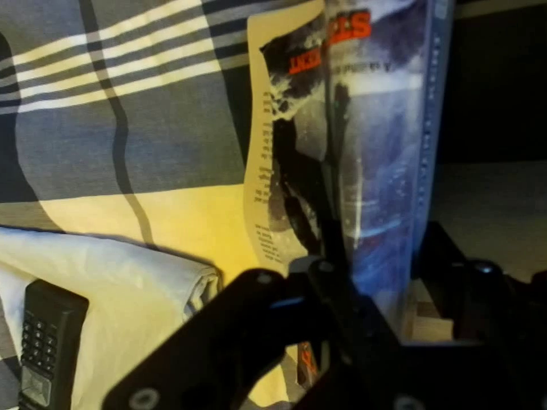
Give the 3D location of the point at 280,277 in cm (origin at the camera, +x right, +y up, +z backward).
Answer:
(0.2, -2.1, -12.2)

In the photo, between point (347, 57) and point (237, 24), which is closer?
point (347, 57)

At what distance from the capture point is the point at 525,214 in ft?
0.58

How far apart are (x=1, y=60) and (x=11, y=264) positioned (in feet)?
0.53

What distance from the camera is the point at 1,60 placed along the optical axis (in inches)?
11.37

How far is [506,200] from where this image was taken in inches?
7.05

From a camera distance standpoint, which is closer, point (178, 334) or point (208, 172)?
point (178, 334)

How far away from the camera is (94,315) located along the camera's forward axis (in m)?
0.35

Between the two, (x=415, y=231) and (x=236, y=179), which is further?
(x=236, y=179)

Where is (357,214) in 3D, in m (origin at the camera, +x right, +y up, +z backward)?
(0.026, -0.003, -0.130)

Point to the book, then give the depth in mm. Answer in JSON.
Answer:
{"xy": [383, 142], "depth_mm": 122}

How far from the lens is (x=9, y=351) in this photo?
404 mm

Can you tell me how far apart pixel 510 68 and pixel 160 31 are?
0.17 meters

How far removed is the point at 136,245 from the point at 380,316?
22.2 centimetres

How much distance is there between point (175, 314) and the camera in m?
0.25

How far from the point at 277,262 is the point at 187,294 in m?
0.06

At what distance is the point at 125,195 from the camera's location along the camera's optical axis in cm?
27.1

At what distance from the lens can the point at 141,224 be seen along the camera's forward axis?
0.905 feet
